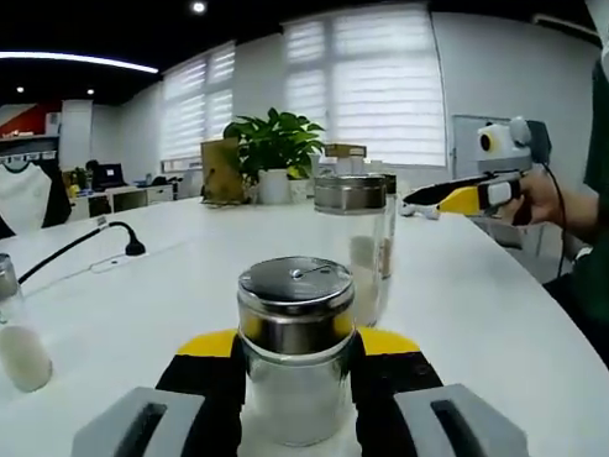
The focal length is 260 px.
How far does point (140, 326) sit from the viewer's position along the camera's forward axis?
0.598 ft

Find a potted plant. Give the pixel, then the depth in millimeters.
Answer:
(273, 146), 854 millimeters

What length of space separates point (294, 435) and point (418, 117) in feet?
8.052

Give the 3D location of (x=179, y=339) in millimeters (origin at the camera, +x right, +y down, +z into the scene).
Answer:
(-98, 89, 176)

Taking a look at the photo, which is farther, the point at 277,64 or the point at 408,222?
the point at 277,64

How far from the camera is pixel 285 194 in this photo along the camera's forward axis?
92.9 centimetres

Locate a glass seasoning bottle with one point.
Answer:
[294,350]

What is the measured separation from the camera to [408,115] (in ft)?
6.789

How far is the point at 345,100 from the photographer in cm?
227.3

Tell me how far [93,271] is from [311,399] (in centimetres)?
36.5

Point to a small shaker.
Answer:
(5,326)

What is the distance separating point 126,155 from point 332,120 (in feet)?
13.560

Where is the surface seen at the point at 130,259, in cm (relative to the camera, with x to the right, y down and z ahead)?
(-27.1, 5.2, 33.8)

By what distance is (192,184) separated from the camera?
3.019m

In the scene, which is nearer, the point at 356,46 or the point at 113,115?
the point at 356,46

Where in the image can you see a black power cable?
(52, 253)

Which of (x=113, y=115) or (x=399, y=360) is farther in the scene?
(x=113, y=115)

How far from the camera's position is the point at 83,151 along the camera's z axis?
10.823 ft

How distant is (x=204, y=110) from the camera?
120.20 inches

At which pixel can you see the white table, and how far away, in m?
[477,319], 0.186 m

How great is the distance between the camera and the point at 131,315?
19.7 centimetres

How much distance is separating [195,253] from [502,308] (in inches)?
16.44
